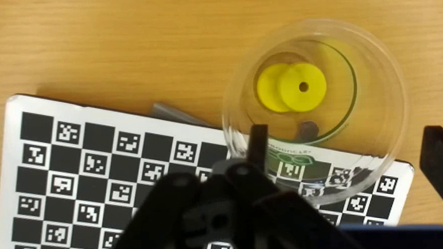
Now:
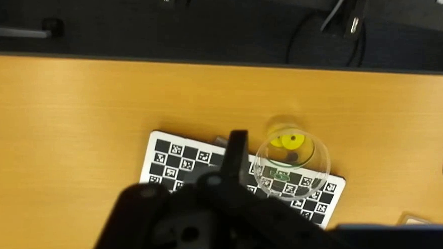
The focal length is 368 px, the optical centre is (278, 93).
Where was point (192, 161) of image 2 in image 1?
[105, 155]
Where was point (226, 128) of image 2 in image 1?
[173, 84]
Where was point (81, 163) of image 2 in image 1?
out of view
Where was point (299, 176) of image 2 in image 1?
[326, 167]
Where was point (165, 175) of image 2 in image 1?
[51, 192]
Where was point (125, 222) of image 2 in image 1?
on the gripper
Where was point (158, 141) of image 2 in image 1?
[25, 117]
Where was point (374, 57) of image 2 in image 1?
hidden
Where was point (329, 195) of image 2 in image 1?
[386, 201]
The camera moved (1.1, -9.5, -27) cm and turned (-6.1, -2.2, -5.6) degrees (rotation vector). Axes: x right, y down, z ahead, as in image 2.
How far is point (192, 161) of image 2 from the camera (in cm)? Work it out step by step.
In image 1: (105, 155)
Lens distortion: small
Without the rotation = (105, 155) rotated by (6.1, 2.2, 5.6) degrees = (120, 99)
Parallax in x = 120 - 192 = -72 px
Pixels from centre = 120 - 278 = -158 px
Depth = (focal length × move right - pixels from centre × move ahead) / parallax = (368 × 1.1 - (-158) × (-27)) / (-72) = (404.8 - 4266) / (-72) = -3861.2 / (-72) = 53.6 cm
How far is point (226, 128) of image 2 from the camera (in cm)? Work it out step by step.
In image 1: (173, 84)
Lens distortion: small
Without the rotation = (173, 84) rotated by (6.1, 2.2, 5.6) degrees = (190, 35)
Parallax in y = 35 - 128 = -93 px
Pixels from centre = 35 - 93 = -58 px
Depth = (focal length × move down - pixels from centre × move ahead) / parallax = (368 × (-9.5) - (-58) × (-27)) / (-93) = (-3496 - 1566) / (-93) = -5062 / (-93) = 54.4 cm
